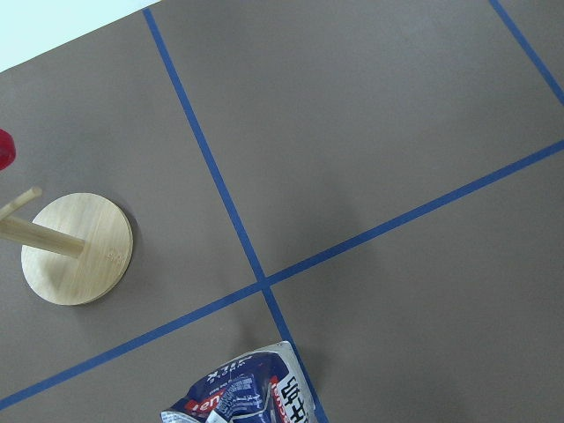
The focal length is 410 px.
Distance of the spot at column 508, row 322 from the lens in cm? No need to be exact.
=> 42 cm
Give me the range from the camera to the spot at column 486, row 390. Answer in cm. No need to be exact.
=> 40 cm
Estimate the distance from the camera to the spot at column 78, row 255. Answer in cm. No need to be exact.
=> 46 cm
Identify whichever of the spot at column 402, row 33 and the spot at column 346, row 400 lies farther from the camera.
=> the spot at column 402, row 33
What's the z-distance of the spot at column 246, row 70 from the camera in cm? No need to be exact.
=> 51 cm
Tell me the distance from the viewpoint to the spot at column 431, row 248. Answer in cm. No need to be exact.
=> 44 cm
